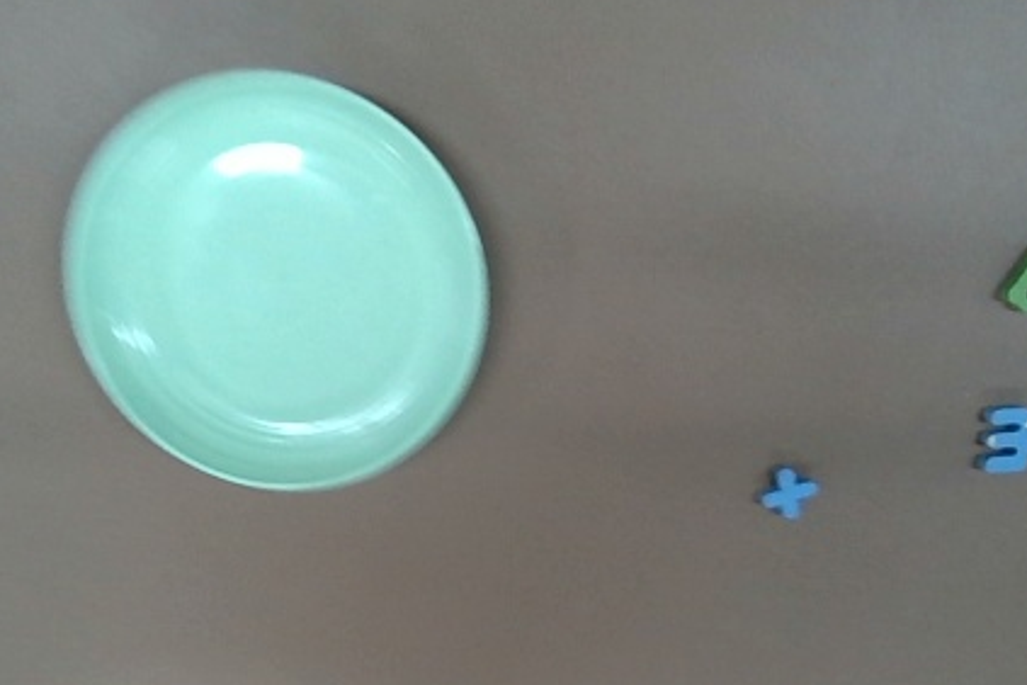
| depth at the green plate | 472 mm |
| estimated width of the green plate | 203 mm |
